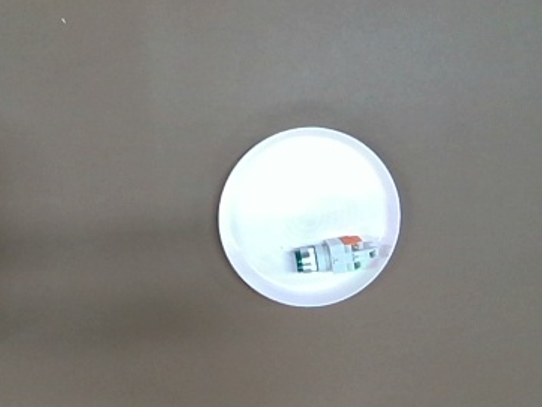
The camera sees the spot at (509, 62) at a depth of 0.605 meters.
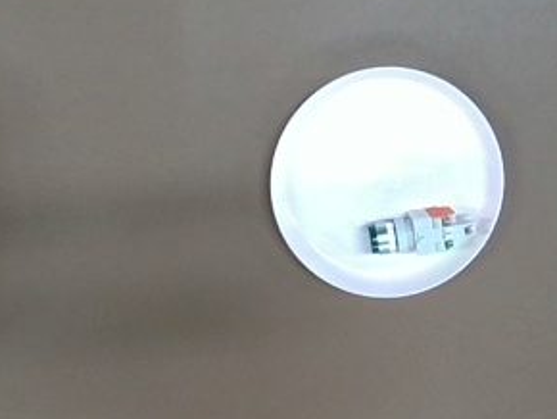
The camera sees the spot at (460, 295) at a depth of 0.619 meters.
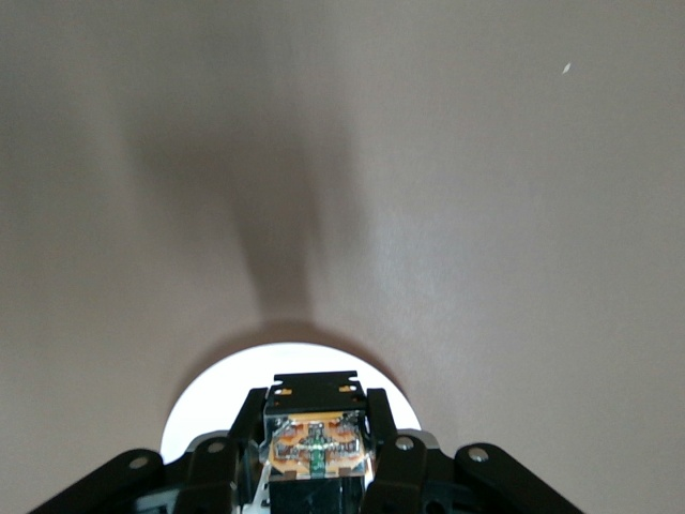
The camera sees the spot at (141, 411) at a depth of 0.294 meters.
